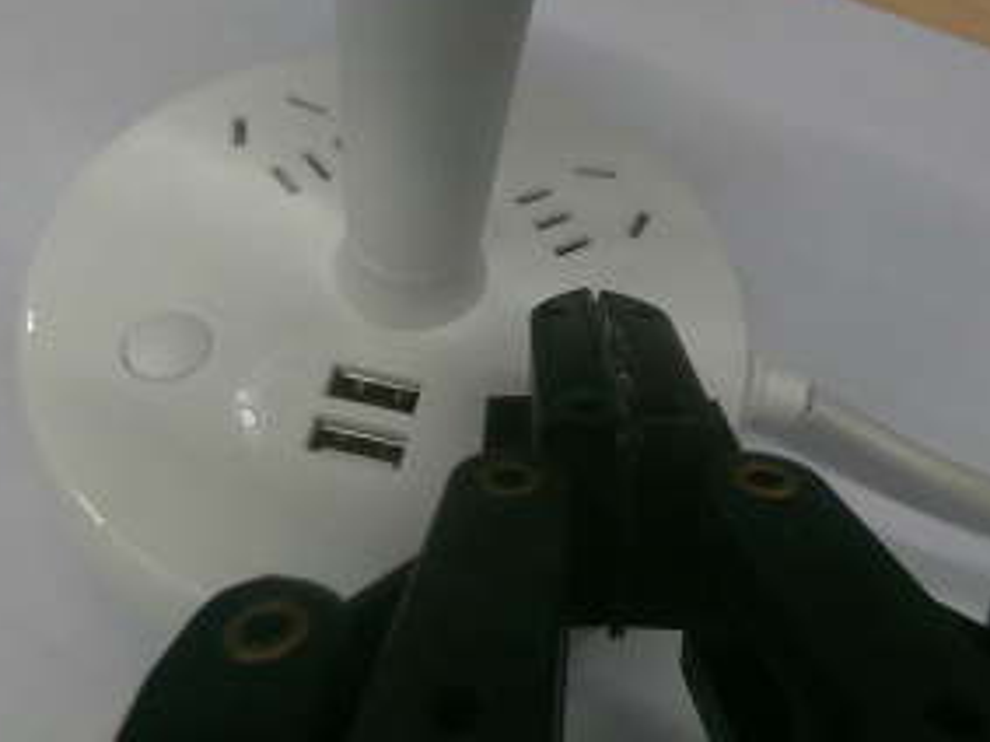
the round button width (real) ... 0.5 in
